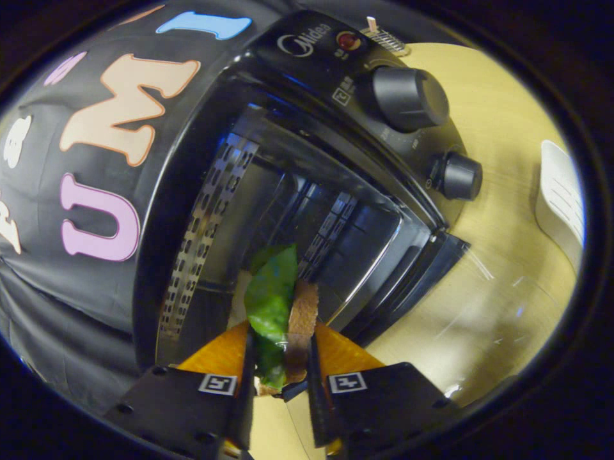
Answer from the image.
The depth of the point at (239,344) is 0.091 metres.
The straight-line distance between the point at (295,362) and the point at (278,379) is 0.020 metres.
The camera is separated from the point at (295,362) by 0.092 metres.
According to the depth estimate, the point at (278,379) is 0.090 metres from the camera.
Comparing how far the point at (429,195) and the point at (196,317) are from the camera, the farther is the point at (196,317).
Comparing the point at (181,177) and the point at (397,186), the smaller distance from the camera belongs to the point at (181,177).
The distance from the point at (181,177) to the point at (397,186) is 0.092 metres.
